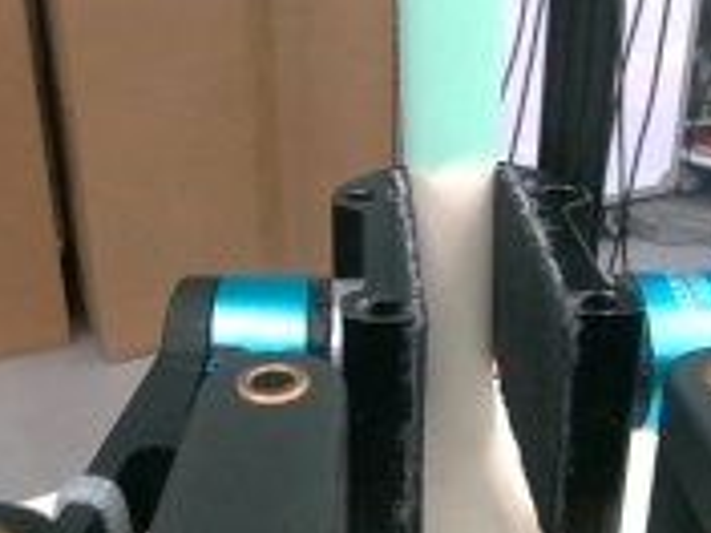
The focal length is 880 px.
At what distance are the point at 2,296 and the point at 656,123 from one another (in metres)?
1.737

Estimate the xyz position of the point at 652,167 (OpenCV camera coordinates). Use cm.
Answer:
(85.8, -28.7, 251.3)

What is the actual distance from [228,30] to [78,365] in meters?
0.752

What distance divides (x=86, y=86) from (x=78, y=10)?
0.139 m

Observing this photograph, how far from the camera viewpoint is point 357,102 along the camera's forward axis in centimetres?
186.9

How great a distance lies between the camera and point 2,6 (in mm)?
1582

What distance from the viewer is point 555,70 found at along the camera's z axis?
125.5cm

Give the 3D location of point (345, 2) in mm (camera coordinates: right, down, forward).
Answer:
(-20, -544, 1775)

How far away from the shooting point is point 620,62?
1.242 meters

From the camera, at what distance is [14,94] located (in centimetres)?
164.9

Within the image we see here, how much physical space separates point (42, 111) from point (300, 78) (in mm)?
513

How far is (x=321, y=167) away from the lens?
1.885m

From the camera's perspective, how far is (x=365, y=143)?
1914 mm

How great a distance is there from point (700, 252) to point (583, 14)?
1354mm

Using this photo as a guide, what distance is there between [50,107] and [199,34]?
340 millimetres

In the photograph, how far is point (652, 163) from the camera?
8.198ft

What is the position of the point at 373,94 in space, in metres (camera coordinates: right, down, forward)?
(0.040, -0.372, 1.878)

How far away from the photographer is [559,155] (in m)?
1.299
